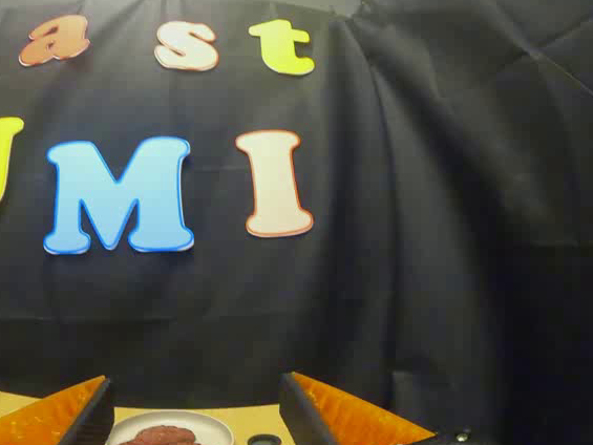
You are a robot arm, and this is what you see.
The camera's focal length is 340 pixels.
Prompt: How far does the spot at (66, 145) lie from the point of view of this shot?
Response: approximately 24.5in

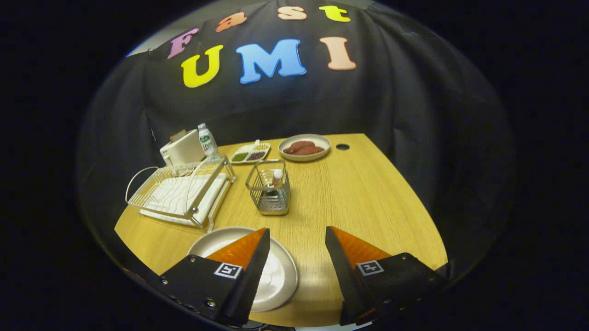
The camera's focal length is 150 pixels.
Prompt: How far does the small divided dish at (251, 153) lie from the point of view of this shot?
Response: approximately 23.0in

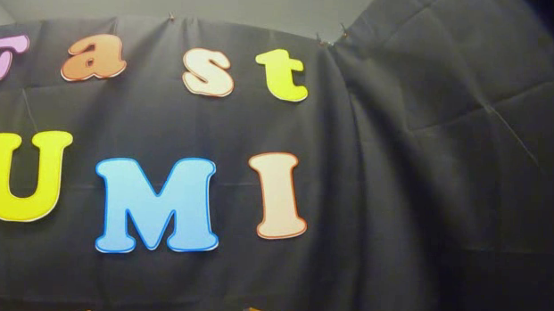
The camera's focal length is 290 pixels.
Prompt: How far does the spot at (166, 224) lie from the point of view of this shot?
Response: approximately 27.8in

